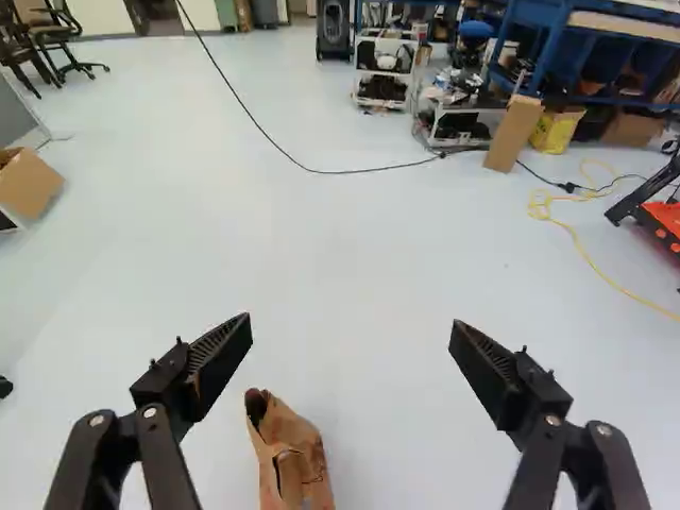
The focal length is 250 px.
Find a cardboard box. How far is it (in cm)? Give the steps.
Position in the image: (525, 111)
Edge pixels: (498, 127), (527, 139)
Apparent span = √((527 - 498)² + (139 - 127)²) = 31 px
True span ≈ 20.9 cm
Depth = focal length × true span / apparent span = 250 × 20.9 / 31 = 168.5 cm
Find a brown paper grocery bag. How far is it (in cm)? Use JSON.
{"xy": [299, 457], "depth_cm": 59.6}
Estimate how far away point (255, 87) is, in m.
2.93
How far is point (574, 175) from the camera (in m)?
1.87
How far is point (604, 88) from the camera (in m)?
1.99
